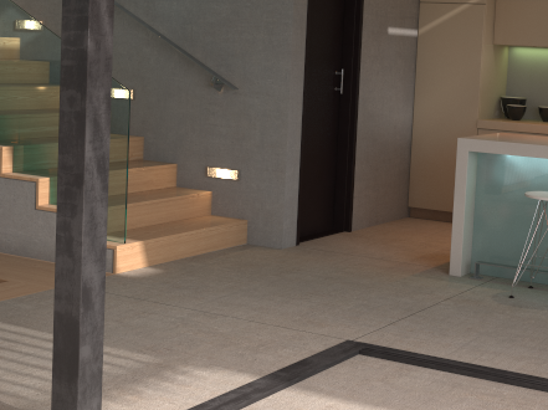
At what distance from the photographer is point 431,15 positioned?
362 inches

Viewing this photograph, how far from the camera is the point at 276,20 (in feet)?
25.1

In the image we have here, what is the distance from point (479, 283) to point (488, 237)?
38 cm

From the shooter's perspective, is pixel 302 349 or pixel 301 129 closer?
pixel 302 349

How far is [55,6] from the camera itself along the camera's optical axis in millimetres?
8719

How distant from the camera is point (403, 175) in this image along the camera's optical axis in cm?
936

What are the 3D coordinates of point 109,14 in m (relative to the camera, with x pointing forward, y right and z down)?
(3.74, -0.55, -0.65)

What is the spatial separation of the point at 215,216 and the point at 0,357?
3.20m

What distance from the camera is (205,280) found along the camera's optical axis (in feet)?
22.0

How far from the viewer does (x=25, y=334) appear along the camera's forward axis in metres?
5.35

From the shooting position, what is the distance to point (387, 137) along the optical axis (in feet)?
29.6

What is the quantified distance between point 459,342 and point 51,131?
10.00ft

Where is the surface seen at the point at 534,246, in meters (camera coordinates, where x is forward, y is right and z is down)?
(6.67, 1.60, 0.26)

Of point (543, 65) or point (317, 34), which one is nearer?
point (317, 34)

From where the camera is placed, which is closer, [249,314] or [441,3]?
[249,314]

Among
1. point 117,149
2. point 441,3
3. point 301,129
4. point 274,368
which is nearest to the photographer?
point 274,368

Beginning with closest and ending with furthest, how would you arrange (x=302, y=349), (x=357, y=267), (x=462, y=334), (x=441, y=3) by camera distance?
(x=302, y=349)
(x=462, y=334)
(x=357, y=267)
(x=441, y=3)

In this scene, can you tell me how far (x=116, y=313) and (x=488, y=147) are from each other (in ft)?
8.54

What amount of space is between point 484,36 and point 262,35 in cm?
223

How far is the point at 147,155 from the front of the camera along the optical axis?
329 inches

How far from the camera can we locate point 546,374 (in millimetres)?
4988

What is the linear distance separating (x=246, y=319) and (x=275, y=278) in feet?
3.44

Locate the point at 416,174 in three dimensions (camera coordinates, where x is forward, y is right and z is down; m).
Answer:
(9.42, 1.23, -0.26)
